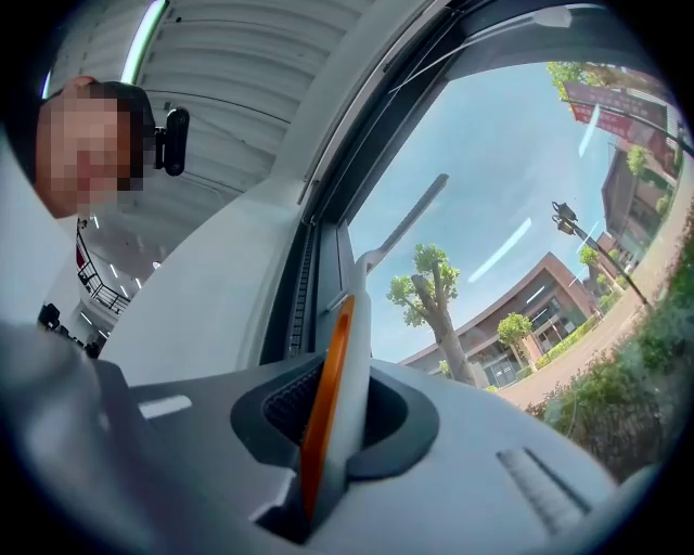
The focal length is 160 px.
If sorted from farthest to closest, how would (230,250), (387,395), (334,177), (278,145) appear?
(278,145), (334,177), (230,250), (387,395)

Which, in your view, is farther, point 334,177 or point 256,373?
point 334,177

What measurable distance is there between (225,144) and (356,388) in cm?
181.0

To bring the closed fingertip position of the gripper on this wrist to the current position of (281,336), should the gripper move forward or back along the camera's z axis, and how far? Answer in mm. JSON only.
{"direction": "forward", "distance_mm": 145}

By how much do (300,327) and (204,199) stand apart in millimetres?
1898

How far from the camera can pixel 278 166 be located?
108.6 centimetres

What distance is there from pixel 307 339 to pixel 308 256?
0.204 meters

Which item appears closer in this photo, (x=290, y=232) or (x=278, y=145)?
(x=290, y=232)

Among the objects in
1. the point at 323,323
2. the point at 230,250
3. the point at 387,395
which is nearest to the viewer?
the point at 387,395

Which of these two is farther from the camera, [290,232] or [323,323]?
[290,232]

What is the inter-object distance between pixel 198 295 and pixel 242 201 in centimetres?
40.3

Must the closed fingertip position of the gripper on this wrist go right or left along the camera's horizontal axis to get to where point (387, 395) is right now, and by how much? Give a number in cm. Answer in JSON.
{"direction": "right", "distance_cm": 2.9}

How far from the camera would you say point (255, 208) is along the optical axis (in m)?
0.501

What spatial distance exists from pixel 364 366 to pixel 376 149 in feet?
1.674

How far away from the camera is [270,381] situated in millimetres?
64

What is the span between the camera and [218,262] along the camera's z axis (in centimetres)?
30.0

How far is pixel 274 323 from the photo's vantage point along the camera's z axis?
0.875ft

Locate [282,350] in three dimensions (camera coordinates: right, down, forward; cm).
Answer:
(-9.3, 11.8, 23.0)

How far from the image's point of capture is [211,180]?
3.891 feet

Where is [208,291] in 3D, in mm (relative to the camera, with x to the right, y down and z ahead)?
(-247, 32, 252)

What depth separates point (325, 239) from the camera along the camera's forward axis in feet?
1.465

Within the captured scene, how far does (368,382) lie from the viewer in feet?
0.248

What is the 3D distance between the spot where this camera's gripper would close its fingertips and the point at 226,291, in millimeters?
271

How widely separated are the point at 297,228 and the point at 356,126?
350 mm

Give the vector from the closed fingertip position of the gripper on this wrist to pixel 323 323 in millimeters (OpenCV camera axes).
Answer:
(-23, 25, 144)

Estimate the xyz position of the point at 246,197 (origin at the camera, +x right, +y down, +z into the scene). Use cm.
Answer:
(-35.3, -27.9, 52.1)

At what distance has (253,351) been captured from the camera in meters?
0.229
